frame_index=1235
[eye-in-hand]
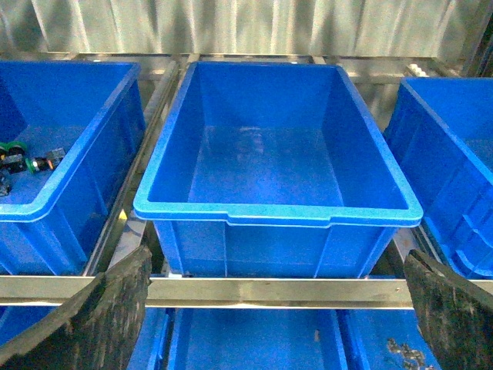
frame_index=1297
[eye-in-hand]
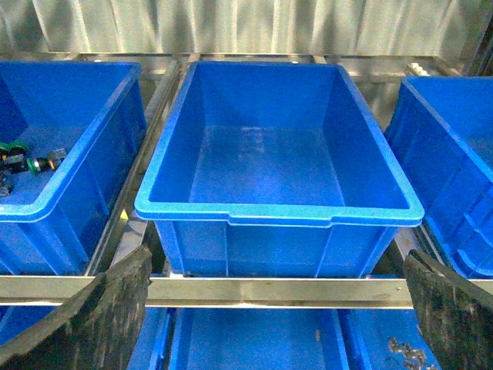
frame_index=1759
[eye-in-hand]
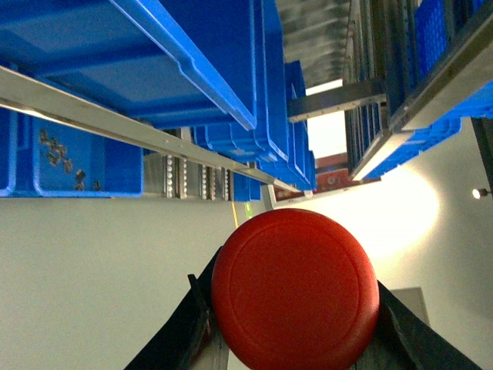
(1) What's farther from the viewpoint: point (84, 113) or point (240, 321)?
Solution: point (84, 113)
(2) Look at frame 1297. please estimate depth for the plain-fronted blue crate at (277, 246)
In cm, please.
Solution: 43.1 cm
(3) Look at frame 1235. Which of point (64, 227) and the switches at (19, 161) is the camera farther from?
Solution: the switches at (19, 161)
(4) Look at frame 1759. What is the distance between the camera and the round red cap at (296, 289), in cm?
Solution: 7.1 cm
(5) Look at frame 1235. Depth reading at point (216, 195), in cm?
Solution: 63.9 cm
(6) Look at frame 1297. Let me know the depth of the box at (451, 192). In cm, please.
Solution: 50.7 cm
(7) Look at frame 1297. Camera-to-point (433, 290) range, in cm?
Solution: 8.6 cm
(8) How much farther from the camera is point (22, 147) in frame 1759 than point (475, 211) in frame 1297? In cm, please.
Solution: 24.7 cm
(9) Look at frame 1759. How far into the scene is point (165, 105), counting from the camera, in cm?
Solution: 39.1 cm
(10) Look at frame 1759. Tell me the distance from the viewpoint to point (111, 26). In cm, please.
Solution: 21.4 cm
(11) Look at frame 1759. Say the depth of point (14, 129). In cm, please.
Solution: 66.0 cm
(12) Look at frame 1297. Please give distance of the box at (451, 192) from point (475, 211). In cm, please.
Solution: 5.9 cm
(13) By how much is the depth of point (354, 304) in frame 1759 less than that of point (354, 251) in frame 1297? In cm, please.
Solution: 36.4 cm
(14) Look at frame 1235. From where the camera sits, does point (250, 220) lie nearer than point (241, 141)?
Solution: yes
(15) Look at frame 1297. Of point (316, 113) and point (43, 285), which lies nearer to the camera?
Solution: point (43, 285)
